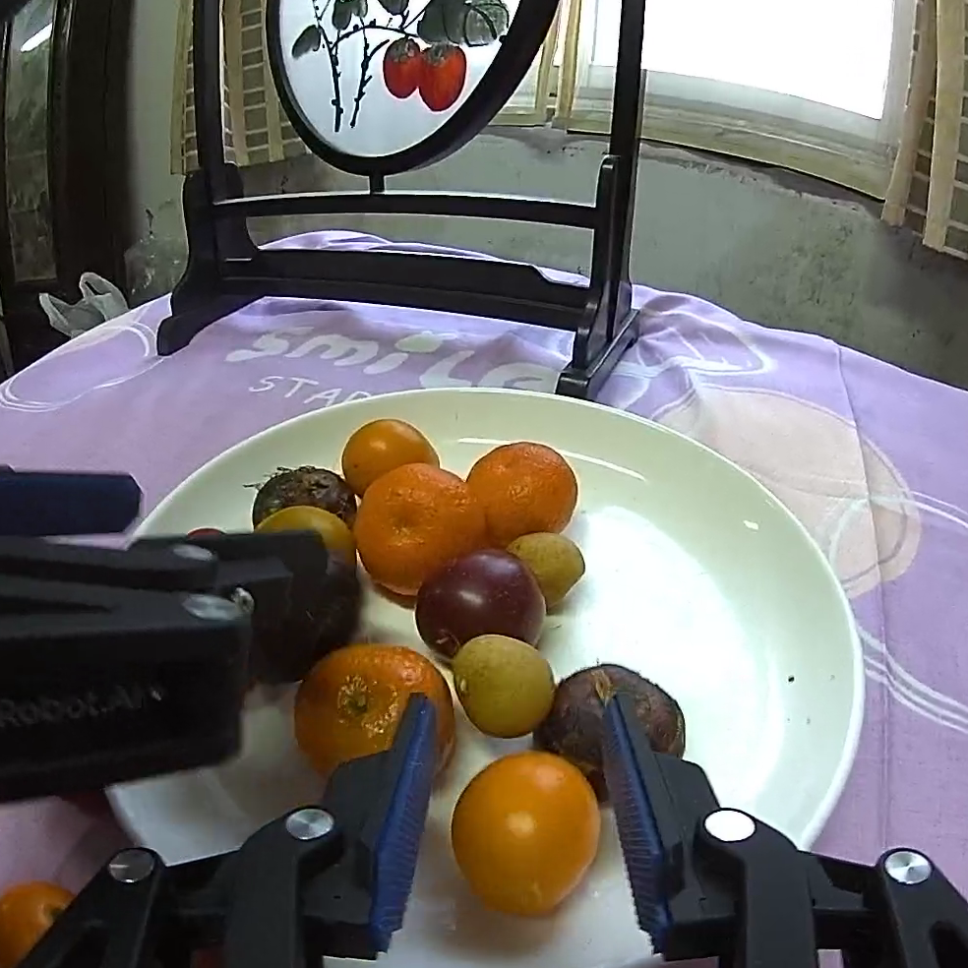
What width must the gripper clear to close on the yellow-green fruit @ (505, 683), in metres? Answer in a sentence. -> I'd estimate 0.025 m.
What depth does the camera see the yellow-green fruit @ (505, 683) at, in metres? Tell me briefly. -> Approximately 0.152 m.
